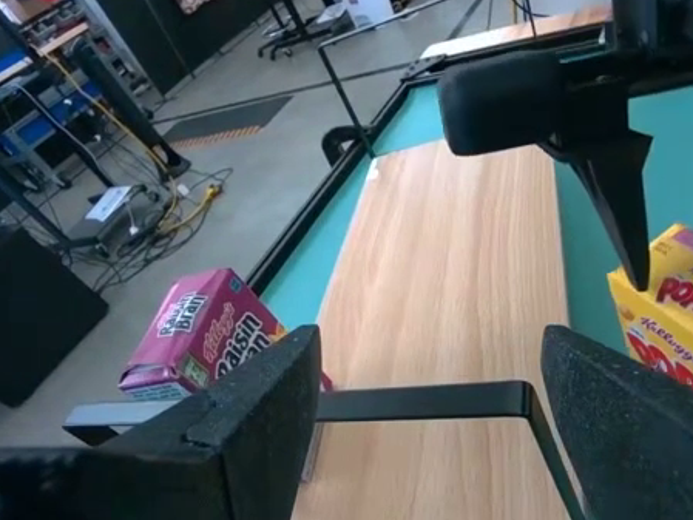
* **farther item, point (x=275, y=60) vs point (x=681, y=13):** point (x=275, y=60)
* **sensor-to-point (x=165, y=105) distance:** 535 cm
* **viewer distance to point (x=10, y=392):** 231 cm
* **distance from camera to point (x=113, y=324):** 252 cm
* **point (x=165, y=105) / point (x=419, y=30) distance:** 293 cm
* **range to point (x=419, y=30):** 369 cm
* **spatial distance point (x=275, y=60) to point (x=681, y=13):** 506 cm
